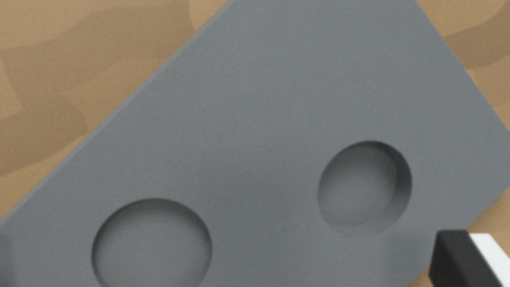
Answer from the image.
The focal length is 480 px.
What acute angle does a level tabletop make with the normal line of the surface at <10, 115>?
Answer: About 90 degrees
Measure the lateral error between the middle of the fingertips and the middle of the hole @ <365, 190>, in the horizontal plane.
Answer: About 49 mm
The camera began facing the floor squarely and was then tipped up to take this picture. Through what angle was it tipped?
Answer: About 18 degrees
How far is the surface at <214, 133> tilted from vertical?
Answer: About 90 degrees
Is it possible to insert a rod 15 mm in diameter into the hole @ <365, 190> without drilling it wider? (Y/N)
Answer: Y
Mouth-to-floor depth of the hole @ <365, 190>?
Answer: About 9 mm
